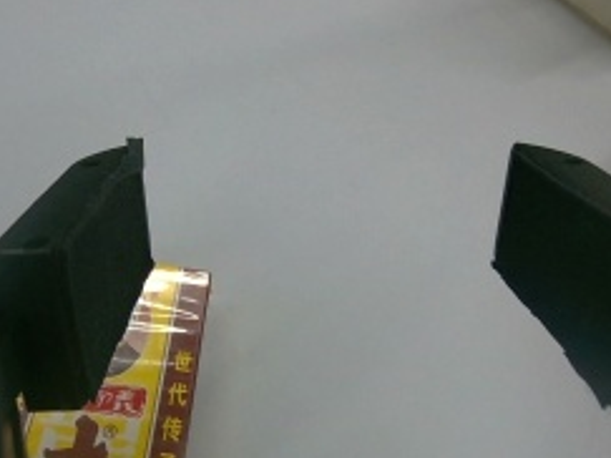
| the point at x=277, y=21 camera distance | 0.330 m |
| the point at x=373, y=391 vs the point at x=463, y=117 farther | the point at x=463, y=117 |
| nearer of the point at x=411, y=187 and the point at x=521, y=424 | the point at x=521, y=424 |
| est. distance the point at x=521, y=424 to the point at x=463, y=117 | 0.177 m |
| the point at x=220, y=368 depth from viewpoint | 0.205 m |
| the point at x=411, y=187 to the point at x=461, y=386 dist | 0.102 m |
